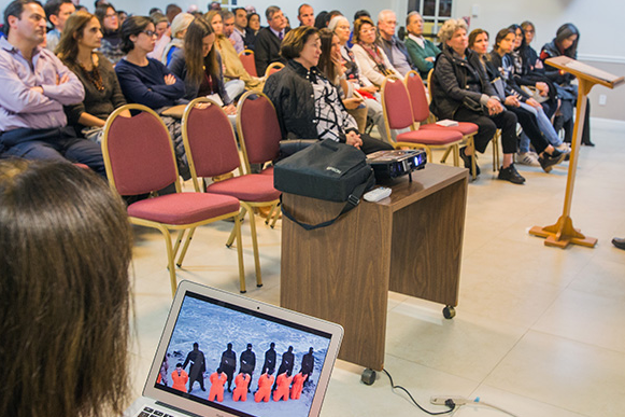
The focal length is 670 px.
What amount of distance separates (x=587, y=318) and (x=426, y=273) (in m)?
0.78

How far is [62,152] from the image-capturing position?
12.0 feet

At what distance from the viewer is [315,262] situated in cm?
250

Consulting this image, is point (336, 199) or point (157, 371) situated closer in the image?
point (157, 371)

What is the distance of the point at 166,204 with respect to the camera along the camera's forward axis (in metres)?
3.04

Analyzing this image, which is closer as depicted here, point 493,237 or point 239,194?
point 239,194

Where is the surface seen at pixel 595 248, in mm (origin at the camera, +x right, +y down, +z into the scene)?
(1695, 239, 3948)

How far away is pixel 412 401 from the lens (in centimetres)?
236

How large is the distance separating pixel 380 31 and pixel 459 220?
173 inches

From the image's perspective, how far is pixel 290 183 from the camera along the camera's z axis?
7.95 ft

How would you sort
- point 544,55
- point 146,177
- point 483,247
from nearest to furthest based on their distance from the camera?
1. point 146,177
2. point 483,247
3. point 544,55

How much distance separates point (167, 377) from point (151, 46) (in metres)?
3.13

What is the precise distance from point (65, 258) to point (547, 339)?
2520 millimetres

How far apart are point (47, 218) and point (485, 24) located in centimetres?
904

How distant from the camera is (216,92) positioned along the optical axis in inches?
185

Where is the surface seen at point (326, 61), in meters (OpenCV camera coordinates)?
(0.09, -0.94, 4.29)

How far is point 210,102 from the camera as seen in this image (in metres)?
3.44

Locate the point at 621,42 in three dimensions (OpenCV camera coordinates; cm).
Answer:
(379, -203, 799)

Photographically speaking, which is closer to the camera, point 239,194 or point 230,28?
point 239,194

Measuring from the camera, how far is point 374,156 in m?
2.64

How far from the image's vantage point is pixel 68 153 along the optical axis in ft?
11.9

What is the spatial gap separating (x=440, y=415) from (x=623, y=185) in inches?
150

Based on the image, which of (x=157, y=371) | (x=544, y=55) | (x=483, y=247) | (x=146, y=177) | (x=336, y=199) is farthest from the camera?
(x=544, y=55)
